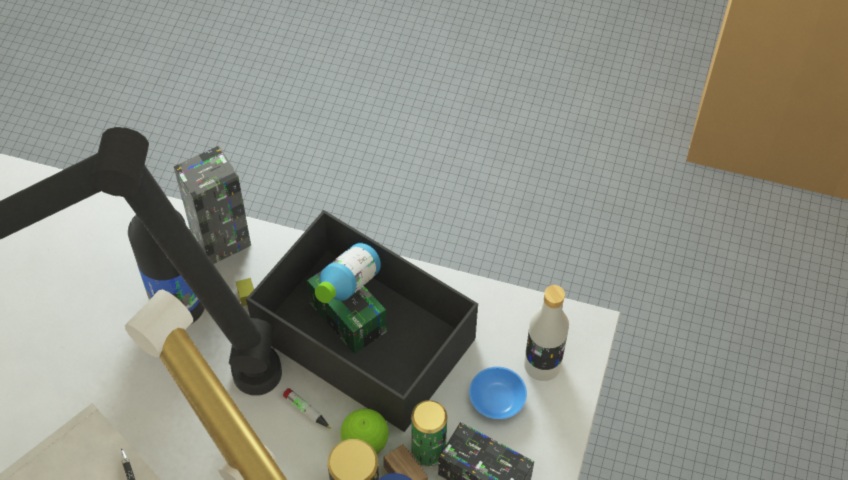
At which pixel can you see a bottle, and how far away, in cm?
[547, 336], 214.6 cm

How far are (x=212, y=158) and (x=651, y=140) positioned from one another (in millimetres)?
1479

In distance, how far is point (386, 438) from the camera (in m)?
2.17

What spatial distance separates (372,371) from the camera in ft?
7.46

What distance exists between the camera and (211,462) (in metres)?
2.19

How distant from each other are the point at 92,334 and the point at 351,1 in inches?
61.97

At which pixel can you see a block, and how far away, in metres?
[244,289], 2.320 metres

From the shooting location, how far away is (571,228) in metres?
3.29

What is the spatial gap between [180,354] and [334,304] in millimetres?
480

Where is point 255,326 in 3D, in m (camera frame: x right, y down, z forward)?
(-0.255, 0.131, 2.151)

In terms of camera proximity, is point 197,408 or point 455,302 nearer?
point 197,408

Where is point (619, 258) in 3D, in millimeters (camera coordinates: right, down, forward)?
(446, 42, 3247)

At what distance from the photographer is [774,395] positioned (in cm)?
307.0

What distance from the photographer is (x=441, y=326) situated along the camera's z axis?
2.32 meters

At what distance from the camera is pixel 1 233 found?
6.001 feet

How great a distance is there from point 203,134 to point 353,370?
140.7cm

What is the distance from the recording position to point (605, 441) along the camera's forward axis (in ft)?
9.88

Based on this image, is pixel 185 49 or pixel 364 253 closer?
pixel 364 253

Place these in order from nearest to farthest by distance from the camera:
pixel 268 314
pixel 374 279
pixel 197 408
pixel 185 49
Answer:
pixel 197 408
pixel 268 314
pixel 374 279
pixel 185 49
